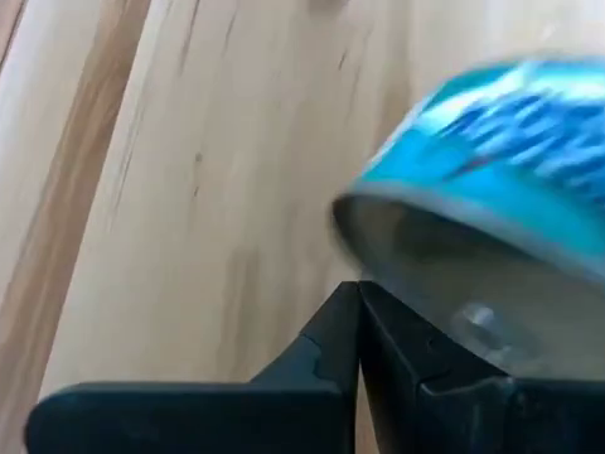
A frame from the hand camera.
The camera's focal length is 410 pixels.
**The spot at [424, 361] — depth? I need it in inches. Answer in JSON.**
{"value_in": 2.5}

**How far off is the spot at [139, 346] from whoever took this picture? I need it in inches. Answer in JSON.**
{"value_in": 4.9}

**Please tell me the depth of the spot at [6, 186] as seen from the camera. I need it in inches. Answer in JSON.**
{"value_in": 5.4}

**is the spot at [198, 349] closer than 2 inches to the camera
Answer in JSON.**
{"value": false}

**does the spot at [536, 52] sit closer to the lens than the spot at [402, 308] does
Answer in JSON.**
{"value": false}

**The spot at [243, 75] is how far from the camera? I need it in inches. Answer in JSON.**
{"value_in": 5.7}

